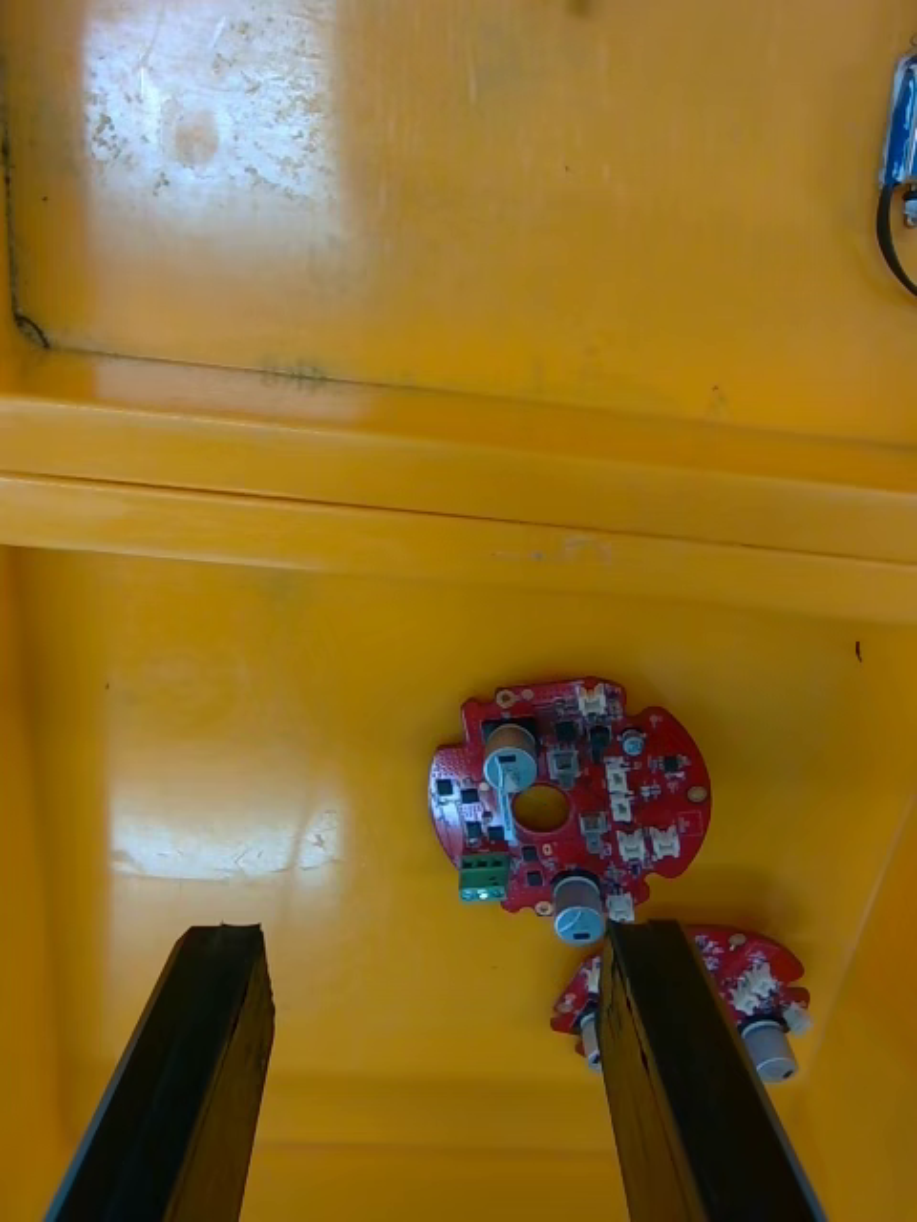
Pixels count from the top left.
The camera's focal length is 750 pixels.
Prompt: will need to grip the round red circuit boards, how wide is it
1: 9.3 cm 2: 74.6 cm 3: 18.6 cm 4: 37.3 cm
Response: 1

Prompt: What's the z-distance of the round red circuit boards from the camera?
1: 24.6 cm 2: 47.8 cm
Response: 1

